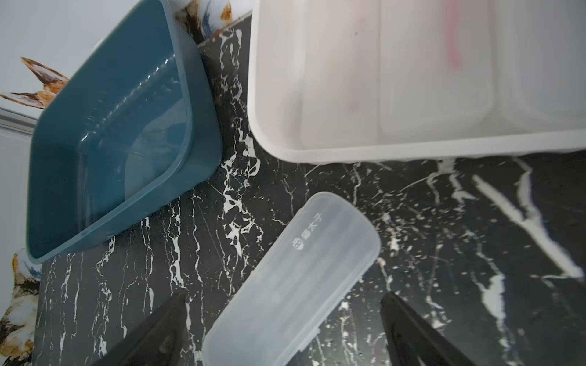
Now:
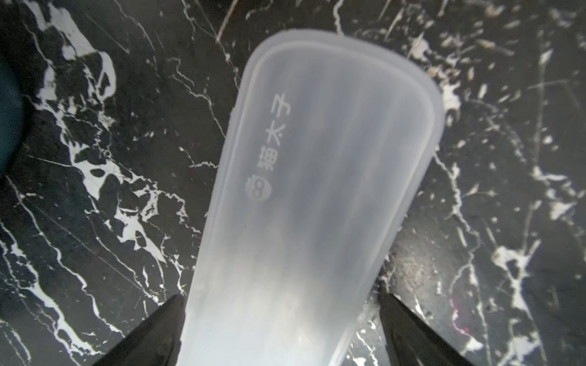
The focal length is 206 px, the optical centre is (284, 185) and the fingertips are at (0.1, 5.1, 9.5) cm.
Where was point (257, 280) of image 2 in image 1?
[280, 286]
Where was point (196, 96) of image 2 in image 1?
[287, 192]
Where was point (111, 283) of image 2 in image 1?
[211, 254]
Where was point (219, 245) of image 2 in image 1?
[270, 261]
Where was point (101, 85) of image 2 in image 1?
[251, 170]
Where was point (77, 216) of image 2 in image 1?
[213, 216]
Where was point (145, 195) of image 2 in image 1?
[247, 222]
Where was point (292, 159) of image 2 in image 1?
[316, 238]
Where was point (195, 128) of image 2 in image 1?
[281, 204]
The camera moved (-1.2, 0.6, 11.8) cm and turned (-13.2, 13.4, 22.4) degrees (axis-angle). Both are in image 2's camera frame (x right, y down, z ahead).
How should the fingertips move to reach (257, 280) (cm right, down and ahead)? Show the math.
Same point in image 1: (280, 286)
Lens distortion: small, but non-square pixels can throw off triangulation
Estimated depth ≈ 11.2 cm
Right of the camera ≈ -1.5 cm
Down from the camera ≈ 4.9 cm
Offset = (right, down, depth) - fingertips = (-1.5, 4.9, 11.2) - (0.1, 5.1, 9.5) = (-1.6, -0.2, 1.7) cm
Between the fingers? no
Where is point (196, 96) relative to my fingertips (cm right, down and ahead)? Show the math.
Same point in image 1: (287, 192)
Lens distortion: small, but non-square pixels can throw off triangulation
Estimated depth ≈ 10.2 cm
Right of the camera ≈ -4.4 cm
Down from the camera ≈ -4.1 cm
Offset = (right, down, depth) - fingertips = (-4.4, -4.1, 10.2) - (0.1, 5.1, 9.5) = (-4.5, -9.2, 0.7) cm
Between the fingers? no
